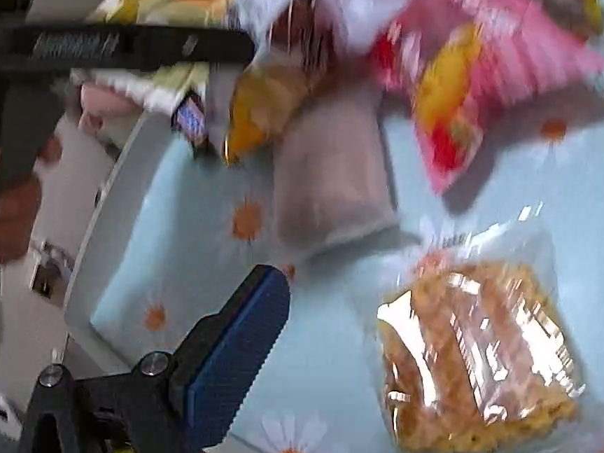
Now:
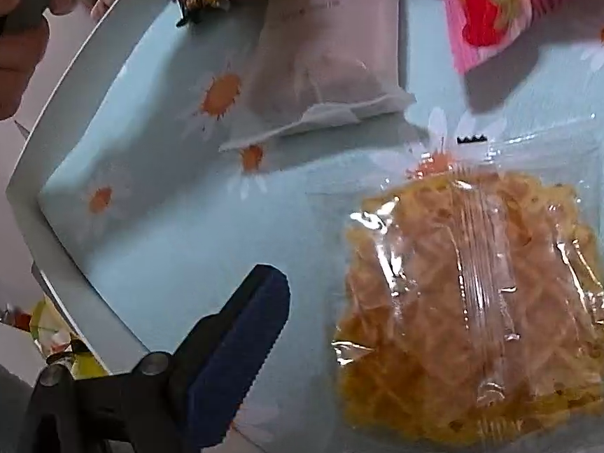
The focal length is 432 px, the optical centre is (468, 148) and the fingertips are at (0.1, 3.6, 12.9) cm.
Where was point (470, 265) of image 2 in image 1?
[466, 332]
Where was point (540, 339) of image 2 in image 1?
[522, 372]
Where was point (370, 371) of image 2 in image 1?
[412, 412]
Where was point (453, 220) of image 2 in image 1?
[450, 305]
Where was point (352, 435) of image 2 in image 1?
out of view
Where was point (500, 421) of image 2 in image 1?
[504, 432]
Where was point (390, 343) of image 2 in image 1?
[422, 392]
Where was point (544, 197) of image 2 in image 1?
[510, 275]
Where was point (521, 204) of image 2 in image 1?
[495, 283]
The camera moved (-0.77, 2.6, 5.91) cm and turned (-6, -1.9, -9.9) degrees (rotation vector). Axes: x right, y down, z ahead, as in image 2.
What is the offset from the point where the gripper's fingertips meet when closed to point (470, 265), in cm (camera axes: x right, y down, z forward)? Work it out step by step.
Match in image 1: (466, 332)
Lens distortion: too large to triangulate
Estimated depth: about 12.9 cm
Right of the camera = (x - centre x) * depth / focal length = (470 - 468) * 12.9 / 432 = 0.1 cm
Down from the camera = (y - centre y) * depth / focal length = (265 - 148) * 12.9 / 432 = 3.5 cm
Offset = (right, down, depth) - fingertips = (0.1, 3.5, 12.9) - (0.1, 3.6, 12.9) = (0.0, -0.1, 0.0) cm
Would the fingertips close on that exact spot? yes
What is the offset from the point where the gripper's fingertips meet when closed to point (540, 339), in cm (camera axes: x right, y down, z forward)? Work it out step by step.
Match in image 1: (522, 372)
Lens distortion: too large to triangulate
Estimated depth: about 11.9 cm
Right of the camera: about 2.2 cm
Down from the camera: about 5.7 cm
Offset = (right, down, depth) - fingertips = (2.2, 5.7, 11.9) - (0.1, 3.6, 12.9) = (2.1, 2.1, -1.0) cm
Would the fingertips close on that exact spot? maybe
